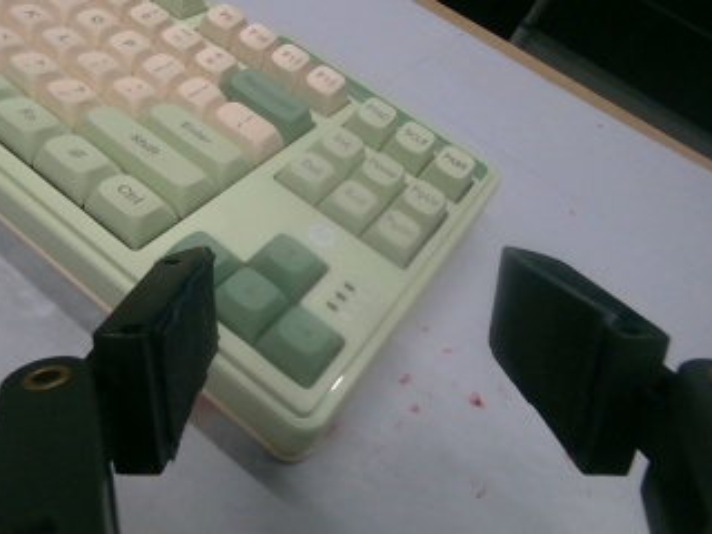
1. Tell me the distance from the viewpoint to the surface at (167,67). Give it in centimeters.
About 18.3 centimeters.
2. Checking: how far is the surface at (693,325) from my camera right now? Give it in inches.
Close to 10.1 inches.
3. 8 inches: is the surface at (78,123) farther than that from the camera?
no
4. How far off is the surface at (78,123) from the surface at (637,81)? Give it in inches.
roughly 65.2 inches
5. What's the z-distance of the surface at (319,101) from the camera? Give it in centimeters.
I'd estimate 20.2 centimeters.
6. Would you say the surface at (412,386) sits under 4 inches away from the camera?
no
